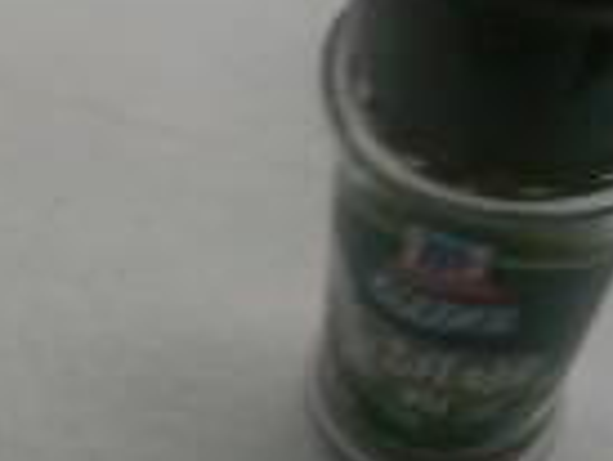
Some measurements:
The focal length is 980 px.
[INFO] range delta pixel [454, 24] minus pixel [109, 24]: -14.8 cm
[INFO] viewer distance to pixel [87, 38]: 24.1 cm
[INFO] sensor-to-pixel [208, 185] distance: 21.2 cm
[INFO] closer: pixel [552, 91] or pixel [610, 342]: pixel [552, 91]
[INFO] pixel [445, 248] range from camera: 11.7 cm
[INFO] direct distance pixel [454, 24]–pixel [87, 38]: 16.2 cm
